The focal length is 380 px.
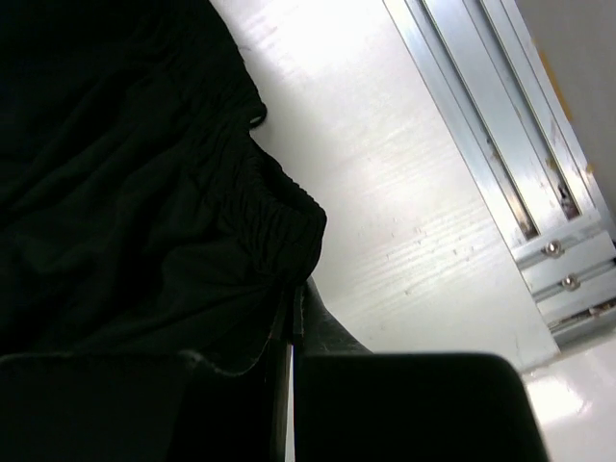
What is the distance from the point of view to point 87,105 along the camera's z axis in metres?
0.236

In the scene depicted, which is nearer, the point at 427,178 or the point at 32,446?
the point at 32,446

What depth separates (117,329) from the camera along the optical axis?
243mm

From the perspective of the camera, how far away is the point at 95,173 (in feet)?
0.798

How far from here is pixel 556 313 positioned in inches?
11.22

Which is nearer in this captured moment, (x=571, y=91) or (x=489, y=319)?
(x=571, y=91)

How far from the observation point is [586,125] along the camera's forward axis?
0.788 ft

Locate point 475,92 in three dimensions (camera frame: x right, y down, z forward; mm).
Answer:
(109, -93, 249)

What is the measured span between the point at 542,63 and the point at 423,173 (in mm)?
101

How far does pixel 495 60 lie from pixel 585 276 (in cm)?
17.1

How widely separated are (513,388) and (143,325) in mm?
241

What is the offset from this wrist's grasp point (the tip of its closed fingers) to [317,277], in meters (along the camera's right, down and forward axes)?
(0.011, 0.013, 0.135)

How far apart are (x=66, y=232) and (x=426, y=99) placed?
25.3cm

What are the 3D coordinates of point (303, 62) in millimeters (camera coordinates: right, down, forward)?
(-4, -110, 244)

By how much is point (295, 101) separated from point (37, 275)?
210mm

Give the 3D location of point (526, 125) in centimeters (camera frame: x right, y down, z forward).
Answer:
(14.7, -7.4, 25.7)

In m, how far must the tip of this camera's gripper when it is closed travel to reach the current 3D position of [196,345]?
0.110

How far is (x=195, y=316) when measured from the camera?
0.228 meters

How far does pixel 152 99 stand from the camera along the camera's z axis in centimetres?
23.7

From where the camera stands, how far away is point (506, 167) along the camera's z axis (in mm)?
259

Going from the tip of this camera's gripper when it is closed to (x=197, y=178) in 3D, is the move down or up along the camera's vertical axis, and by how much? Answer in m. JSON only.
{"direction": "up", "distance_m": 0.053}

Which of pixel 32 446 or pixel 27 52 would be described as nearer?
pixel 32 446

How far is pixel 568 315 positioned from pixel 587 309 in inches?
0.55

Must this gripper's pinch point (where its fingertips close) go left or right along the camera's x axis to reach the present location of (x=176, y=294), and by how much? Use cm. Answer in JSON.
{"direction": "left", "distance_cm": 7.7}

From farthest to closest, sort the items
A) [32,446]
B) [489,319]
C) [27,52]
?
1. [489,319]
2. [27,52]
3. [32,446]

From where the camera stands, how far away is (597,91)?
0.226 m

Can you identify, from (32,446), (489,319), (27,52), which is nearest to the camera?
(32,446)
